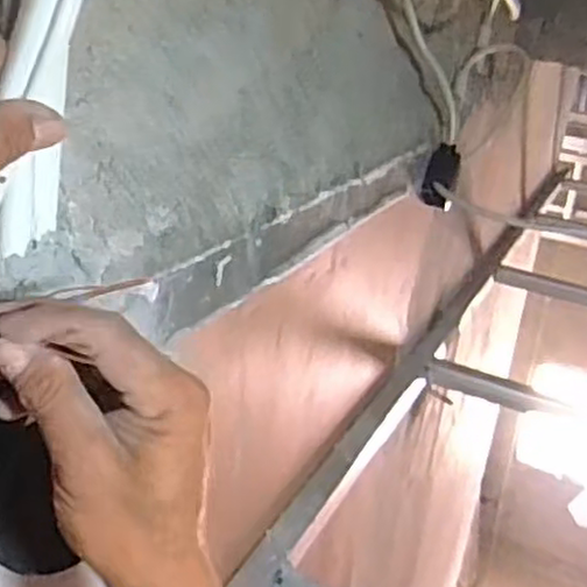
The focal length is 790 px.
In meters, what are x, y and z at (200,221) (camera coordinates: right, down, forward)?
(-0.068, -0.053, 0.570)

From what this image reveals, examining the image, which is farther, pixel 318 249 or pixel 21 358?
pixel 318 249

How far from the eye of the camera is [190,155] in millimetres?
569

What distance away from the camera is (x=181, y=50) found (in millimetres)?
537

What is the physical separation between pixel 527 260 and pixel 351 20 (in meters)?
1.95

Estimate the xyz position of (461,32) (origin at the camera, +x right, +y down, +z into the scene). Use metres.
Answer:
(0.258, -0.405, 1.212)

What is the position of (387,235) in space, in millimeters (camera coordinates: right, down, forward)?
(119, -77, 1035)

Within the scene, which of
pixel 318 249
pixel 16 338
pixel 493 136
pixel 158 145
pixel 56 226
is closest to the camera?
pixel 16 338

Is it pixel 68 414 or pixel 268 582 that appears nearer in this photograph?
pixel 68 414

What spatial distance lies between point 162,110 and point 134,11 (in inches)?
2.77

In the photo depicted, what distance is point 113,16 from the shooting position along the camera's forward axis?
471mm

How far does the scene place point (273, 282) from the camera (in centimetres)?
71.5

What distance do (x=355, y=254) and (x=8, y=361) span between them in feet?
2.13

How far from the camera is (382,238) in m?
1.02

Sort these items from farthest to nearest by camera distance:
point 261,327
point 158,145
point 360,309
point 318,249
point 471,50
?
1. point 471,50
2. point 360,309
3. point 318,249
4. point 261,327
5. point 158,145

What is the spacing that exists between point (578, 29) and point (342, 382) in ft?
3.04

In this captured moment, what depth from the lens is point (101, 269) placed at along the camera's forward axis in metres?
0.48

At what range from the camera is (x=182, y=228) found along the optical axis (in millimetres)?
551

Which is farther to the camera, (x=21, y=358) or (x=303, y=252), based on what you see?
(x=303, y=252)

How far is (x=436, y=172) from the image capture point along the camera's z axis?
1.10m

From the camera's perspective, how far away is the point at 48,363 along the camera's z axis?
12.20 inches

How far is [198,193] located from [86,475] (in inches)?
12.09

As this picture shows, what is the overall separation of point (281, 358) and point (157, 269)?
284mm
